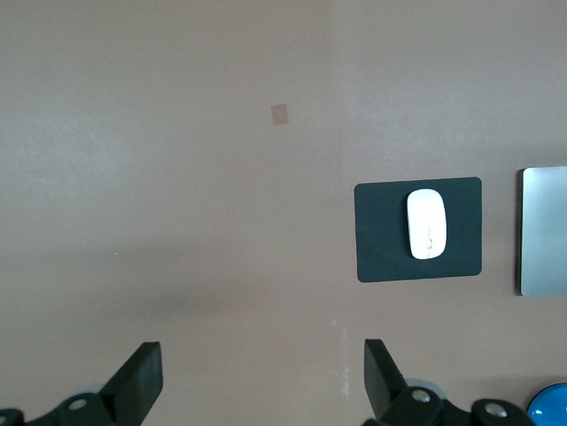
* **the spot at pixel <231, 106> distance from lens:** 53.3 cm
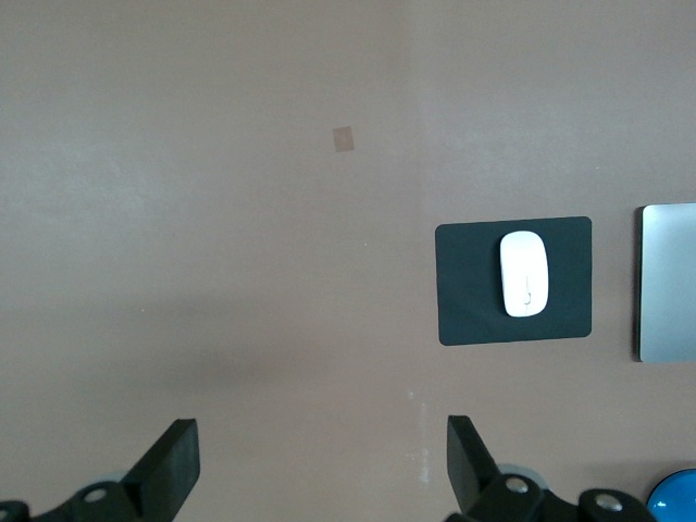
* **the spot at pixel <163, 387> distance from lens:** 56.7 cm
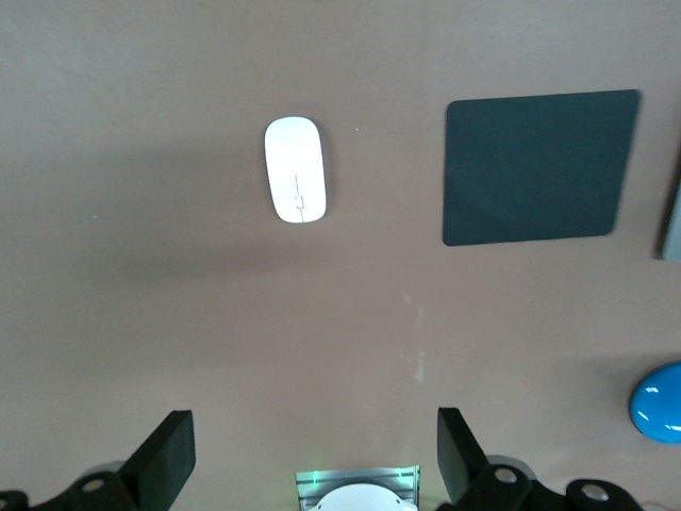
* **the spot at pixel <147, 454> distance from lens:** 11.9 cm
